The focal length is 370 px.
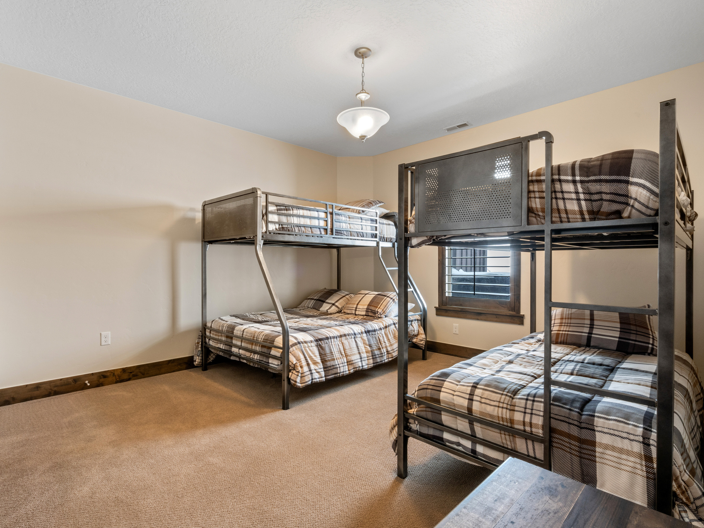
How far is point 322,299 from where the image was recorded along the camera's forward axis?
434 cm

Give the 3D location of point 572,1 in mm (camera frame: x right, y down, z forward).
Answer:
(1222, -1460, 2057)

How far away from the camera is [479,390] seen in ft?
4.98

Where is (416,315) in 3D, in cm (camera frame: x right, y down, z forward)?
(69, 56, 396)

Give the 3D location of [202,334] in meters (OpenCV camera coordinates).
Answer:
(-1.45, 0.68, 3.53)

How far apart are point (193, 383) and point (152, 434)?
960mm

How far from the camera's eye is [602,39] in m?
2.41

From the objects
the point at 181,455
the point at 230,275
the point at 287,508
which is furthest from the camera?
the point at 230,275

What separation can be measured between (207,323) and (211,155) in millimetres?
1698

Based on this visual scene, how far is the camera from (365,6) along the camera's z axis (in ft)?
6.80

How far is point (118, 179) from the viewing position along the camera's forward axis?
10.3 ft

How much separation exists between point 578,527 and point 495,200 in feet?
3.47

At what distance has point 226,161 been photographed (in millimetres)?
3828

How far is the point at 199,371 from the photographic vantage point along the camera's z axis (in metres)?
3.49

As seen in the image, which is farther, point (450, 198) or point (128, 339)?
point (128, 339)

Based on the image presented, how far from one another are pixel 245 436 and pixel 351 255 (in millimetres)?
3079

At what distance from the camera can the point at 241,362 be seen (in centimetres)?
371

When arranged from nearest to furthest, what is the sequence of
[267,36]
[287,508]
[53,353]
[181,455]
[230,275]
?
[287,508]
[181,455]
[267,36]
[53,353]
[230,275]

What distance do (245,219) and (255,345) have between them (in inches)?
40.1

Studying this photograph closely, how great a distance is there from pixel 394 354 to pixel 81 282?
9.00 feet

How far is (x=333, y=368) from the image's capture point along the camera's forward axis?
2881mm

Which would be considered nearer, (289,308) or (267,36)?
(267,36)

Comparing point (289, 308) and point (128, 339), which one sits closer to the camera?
point (128, 339)
